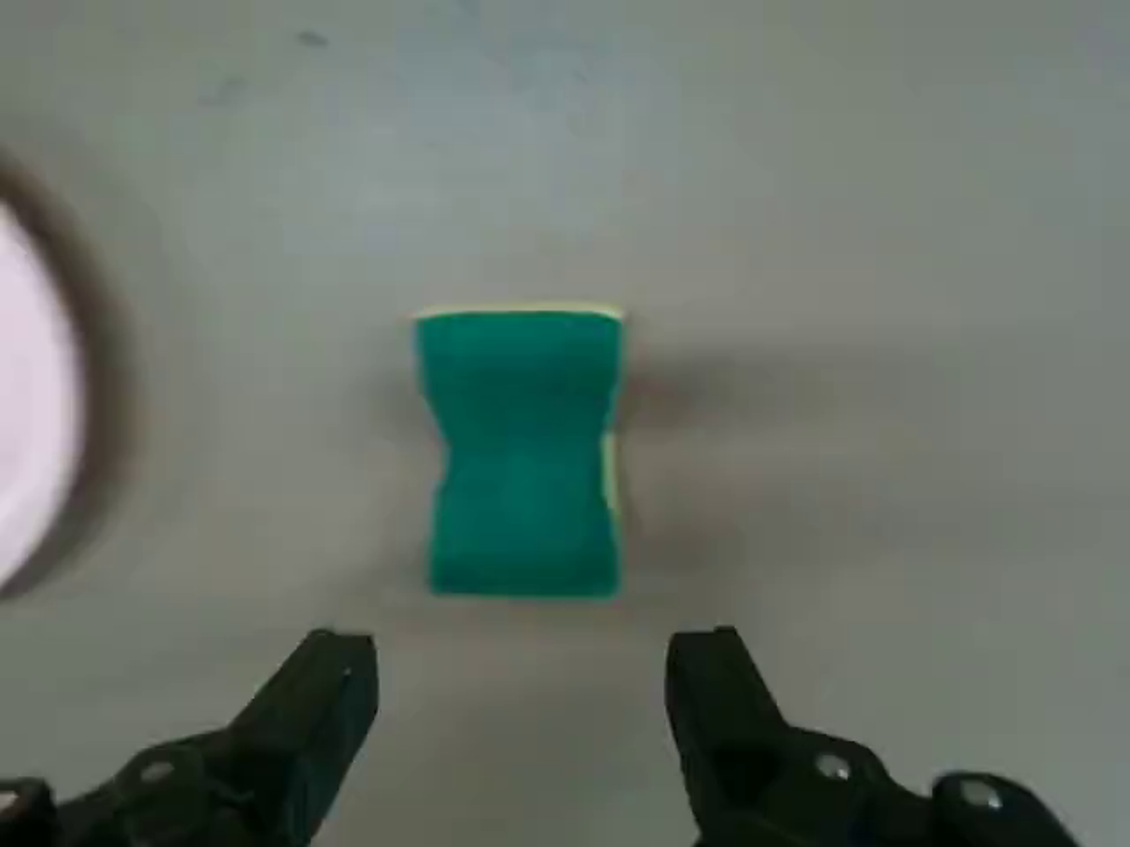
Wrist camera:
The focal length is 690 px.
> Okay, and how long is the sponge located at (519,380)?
Approximately 9.9 cm
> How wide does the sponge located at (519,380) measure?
Approximately 5.7 cm
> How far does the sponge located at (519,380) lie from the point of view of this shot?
Approximately 22.6 cm
